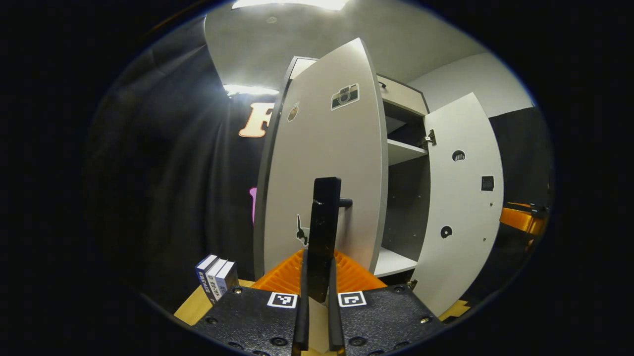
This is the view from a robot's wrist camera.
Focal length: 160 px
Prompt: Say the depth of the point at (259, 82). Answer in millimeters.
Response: roughly 451 millimeters

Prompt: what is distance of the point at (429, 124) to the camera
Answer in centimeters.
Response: roughly 19.8 centimeters

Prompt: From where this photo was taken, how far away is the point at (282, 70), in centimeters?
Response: roughly 46.9 centimeters

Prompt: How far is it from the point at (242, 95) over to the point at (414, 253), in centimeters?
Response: roughly 68.8 centimeters

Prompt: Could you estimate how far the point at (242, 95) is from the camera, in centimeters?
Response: roughly 43.9 centimeters

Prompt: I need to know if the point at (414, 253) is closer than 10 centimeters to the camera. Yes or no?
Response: no

